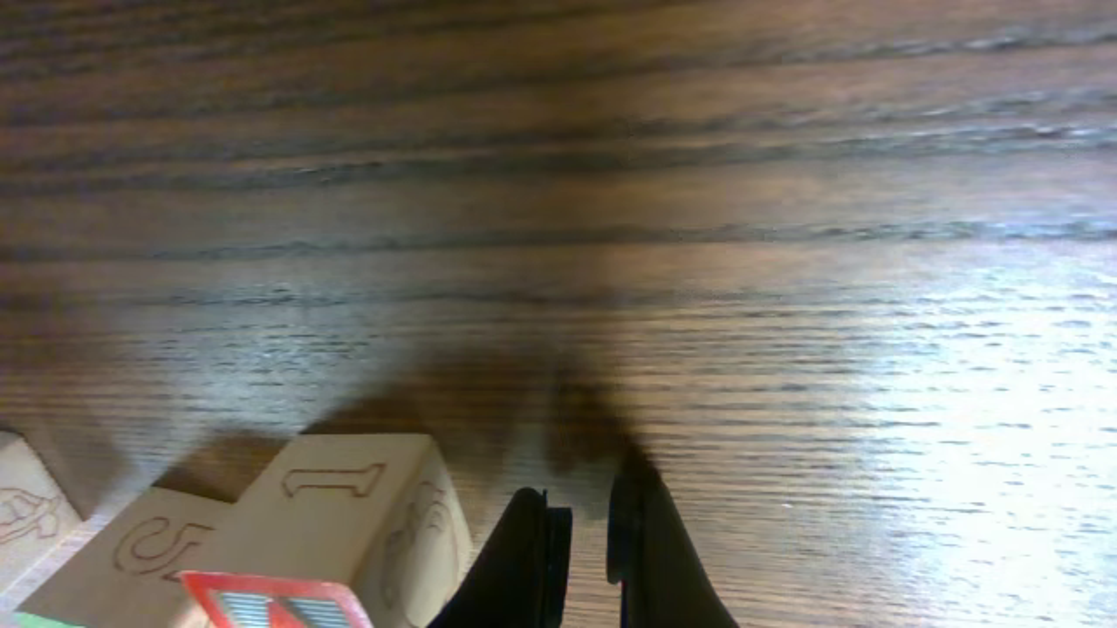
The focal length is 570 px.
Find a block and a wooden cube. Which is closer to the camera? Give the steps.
Block: pixel (339, 548), depth ≈ 8.2 cm
Wooden cube: pixel (41, 517), depth ≈ 13.0 cm
Compare the depths: 8.2 < 13.0
Answer: block
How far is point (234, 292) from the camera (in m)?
0.094
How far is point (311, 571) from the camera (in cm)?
7.9
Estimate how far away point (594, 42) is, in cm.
6.5
